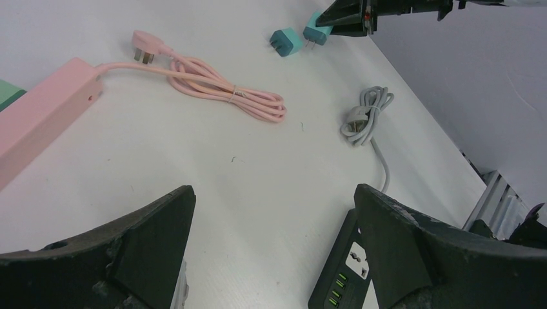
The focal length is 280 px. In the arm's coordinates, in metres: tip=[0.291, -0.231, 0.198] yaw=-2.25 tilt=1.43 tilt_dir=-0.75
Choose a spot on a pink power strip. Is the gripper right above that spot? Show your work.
Pink power strip: pixel (40, 115)
Where the gripper would land: (203, 255)
Gap right in the image ≈ -0.166 m
Gap up in the image ≈ 0.097 m
Image right, in the arm's axes = (cos(yaw), sin(yaw)) = (cos(-2.25), sin(-2.25)) = (-0.628, -0.778)
Image up, in the arm's axes = (-sin(yaw), cos(yaw)) = (0.778, -0.628)
Move = gap right × image right + gap up × image up = -0.166 × (-0.628, -0.778) + 0.097 × (0.778, -0.628) = (0.180, 0.068) m
Target = tip + move = (0.291, -0.231) + (0.180, 0.068) = (0.471, -0.163) m
Distance to move = √(0.180² + 0.068²) = 0.192 m
Lined up (within 0.02 m)? 0.192 ≥ 0.02, so no
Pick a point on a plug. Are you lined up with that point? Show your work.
Plug: pixel (286, 41)
Where the gripper would land: (203, 255)
Gap right in the image ≈ 0.091 m
Gap up in the image ≈ 0.354 m
Image right, in the arm's axes = (cos(yaw), sin(yaw)) = (cos(-2.25), sin(-2.25)) = (-0.628, -0.778)
Image up, in the arm's axes = (-sin(yaw), cos(yaw)) = (0.778, -0.628)
Move = gap right × image right + gap up × image up = 0.091 × (-0.628, -0.778) + 0.354 × (0.778, -0.628) = (0.218, -0.293) m
Target = tip + move = (0.291, -0.231) + (0.218, -0.293) = (0.509, -0.524) m
Distance to move = √(0.218² + (-0.293)²) = 0.365 m
Lined up (within 0.02 m)? 0.365 ≥ 0.02, so no
